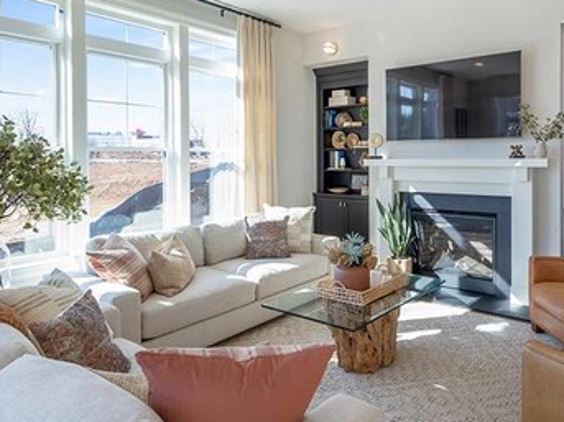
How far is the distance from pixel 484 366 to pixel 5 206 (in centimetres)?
292

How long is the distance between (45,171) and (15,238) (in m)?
1.27

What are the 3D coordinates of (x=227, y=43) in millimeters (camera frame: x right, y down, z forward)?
(-545, -1762, 5073)

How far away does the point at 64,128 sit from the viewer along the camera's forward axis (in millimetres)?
3913

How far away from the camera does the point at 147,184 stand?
451cm

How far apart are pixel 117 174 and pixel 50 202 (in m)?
1.56

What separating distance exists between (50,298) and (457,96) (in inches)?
147

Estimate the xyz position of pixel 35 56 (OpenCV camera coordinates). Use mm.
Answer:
(-1840, -1174, 3821)

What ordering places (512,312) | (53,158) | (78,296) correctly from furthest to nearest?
1. (512,312)
2. (53,158)
3. (78,296)

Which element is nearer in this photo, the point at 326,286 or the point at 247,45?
the point at 326,286

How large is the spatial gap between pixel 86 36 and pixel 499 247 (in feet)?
12.9

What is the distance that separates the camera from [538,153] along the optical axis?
389 cm

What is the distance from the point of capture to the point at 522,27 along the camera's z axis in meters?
3.99

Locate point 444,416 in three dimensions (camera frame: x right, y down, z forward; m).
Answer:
(0.84, 1.05, 2.41)

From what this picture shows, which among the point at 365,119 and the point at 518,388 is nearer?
the point at 518,388

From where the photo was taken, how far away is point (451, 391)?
2659mm

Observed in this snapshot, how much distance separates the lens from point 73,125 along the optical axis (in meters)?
3.90

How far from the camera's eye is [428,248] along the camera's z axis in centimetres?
477

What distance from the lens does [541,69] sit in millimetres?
3913

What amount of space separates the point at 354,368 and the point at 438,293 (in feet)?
6.19

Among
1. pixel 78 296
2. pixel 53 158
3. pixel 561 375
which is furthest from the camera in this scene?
pixel 53 158

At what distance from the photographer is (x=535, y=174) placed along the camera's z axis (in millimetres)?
4001

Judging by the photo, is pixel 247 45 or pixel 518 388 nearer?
pixel 518 388
